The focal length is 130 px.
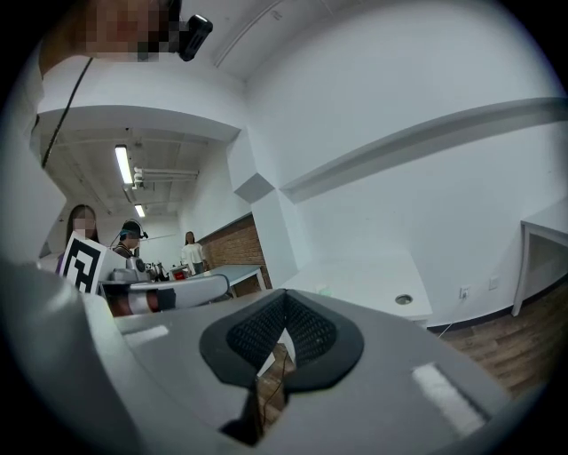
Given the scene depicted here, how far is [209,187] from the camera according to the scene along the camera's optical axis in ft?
7.298

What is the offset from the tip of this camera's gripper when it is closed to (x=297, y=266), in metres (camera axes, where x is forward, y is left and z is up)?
(0.960, -0.112, -0.296)

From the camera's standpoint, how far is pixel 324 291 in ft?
1.967

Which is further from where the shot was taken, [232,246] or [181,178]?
[181,178]

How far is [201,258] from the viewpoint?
263.3cm

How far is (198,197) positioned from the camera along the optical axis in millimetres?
2694

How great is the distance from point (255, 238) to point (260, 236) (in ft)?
1.422

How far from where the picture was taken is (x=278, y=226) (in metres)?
1.140

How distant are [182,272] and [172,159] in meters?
4.188

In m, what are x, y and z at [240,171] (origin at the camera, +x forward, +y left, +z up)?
(1.159, 0.415, 0.479)

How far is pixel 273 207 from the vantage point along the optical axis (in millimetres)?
1147

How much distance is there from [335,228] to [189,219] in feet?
13.463

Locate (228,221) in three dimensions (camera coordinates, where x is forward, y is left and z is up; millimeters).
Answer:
(1855, 819, 29)

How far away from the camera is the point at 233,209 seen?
67.78 inches

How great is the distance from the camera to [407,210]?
2.205ft

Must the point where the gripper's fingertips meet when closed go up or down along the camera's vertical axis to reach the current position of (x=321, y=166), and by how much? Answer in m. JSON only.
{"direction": "up", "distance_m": 0.449}

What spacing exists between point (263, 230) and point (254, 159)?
64.8cm

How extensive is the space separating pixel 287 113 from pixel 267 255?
1311 millimetres

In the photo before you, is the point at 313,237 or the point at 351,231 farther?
the point at 313,237

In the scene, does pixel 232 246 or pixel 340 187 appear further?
pixel 232 246

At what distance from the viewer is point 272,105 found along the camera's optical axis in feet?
3.383

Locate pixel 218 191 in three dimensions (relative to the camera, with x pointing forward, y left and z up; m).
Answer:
(1.969, 1.051, 0.512)

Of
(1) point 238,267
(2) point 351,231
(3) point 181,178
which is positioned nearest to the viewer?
(2) point 351,231

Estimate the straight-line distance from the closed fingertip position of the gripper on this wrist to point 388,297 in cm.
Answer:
58.1

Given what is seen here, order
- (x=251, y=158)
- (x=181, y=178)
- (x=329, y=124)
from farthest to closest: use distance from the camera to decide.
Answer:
(x=181, y=178), (x=251, y=158), (x=329, y=124)

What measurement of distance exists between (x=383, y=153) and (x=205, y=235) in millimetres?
3136

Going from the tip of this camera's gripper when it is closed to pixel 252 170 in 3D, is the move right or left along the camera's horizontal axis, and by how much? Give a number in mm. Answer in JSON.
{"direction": "left", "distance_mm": 260}
